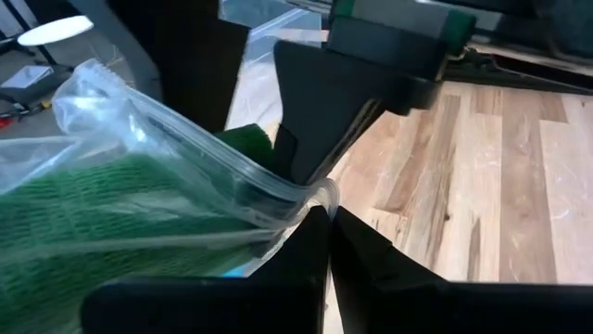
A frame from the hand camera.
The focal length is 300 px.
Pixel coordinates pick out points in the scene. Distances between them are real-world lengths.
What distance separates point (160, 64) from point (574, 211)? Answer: 39.8 centimeters.
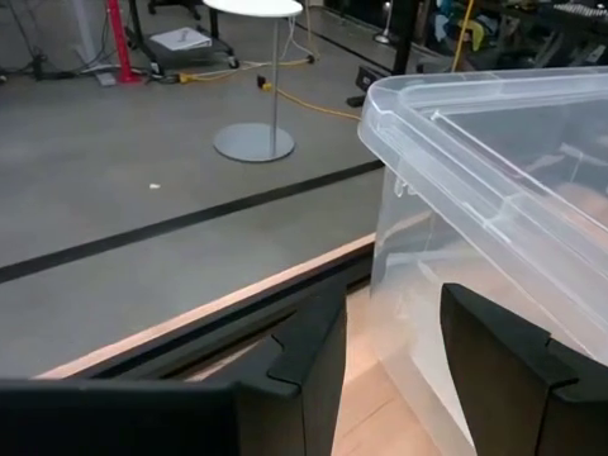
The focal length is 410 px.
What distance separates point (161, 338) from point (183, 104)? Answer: 244.8 centimeters.
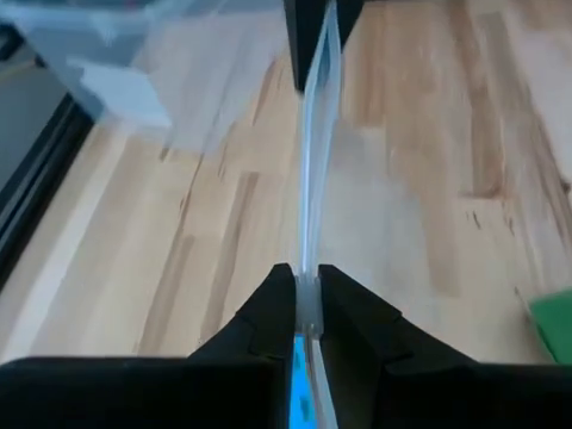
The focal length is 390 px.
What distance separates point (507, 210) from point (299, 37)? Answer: 23.3 centimeters.
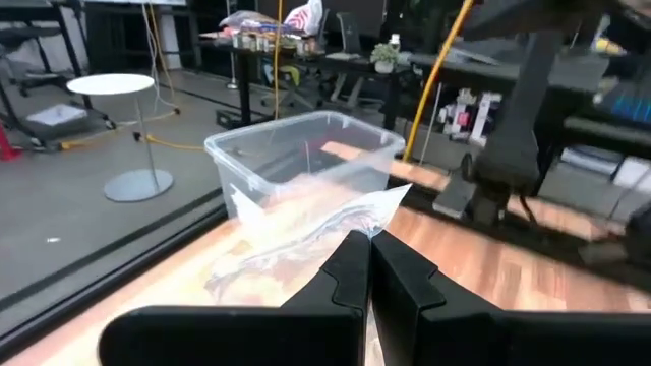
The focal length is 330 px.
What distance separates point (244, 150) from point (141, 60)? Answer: 448.6 centimeters.
